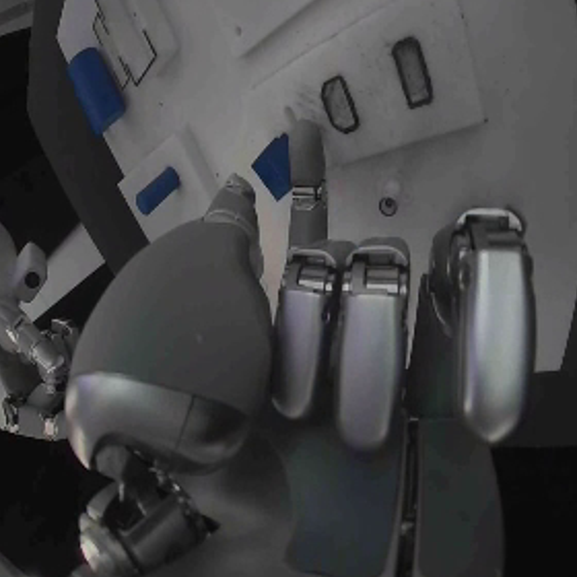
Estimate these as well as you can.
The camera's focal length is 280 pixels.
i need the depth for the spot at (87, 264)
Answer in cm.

roughly 125.4 cm

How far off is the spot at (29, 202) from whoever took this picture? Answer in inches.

roughly 38.4 in

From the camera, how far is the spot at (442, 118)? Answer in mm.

roughly 100 mm

